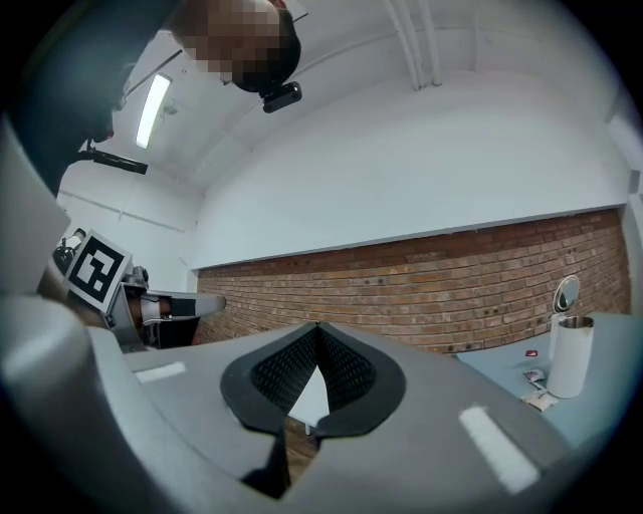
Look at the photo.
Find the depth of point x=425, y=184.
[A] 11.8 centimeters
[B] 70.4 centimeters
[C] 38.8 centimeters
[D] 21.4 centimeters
B

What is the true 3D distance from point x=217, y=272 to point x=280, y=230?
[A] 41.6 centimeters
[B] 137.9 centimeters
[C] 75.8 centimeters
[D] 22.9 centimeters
B

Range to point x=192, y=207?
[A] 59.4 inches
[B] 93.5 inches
B

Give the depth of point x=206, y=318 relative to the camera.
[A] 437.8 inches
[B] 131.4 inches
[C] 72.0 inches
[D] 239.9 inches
C

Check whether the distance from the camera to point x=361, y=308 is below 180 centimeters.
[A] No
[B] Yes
B

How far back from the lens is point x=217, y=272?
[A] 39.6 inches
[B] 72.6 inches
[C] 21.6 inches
B

